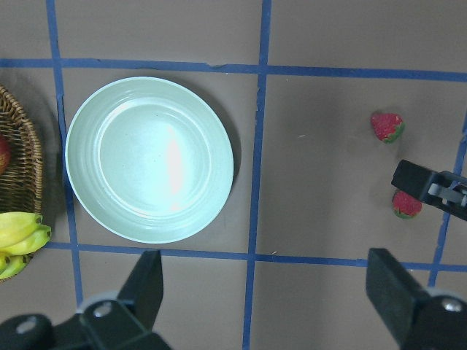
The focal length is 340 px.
**In the camera image, which side of the hand is the pale mint plate at 149,160 on: right or left?
1: left 2: right**
1

**Which direction in the image should the red strawberry at 388,124 move to be in line with the gripper? Pick right or left.
1: right 2: left**
2

**Moving forward 100mm, would the gripper's fingertips stop short of the red strawberry at 388,124?
1: No 2: Yes**
2

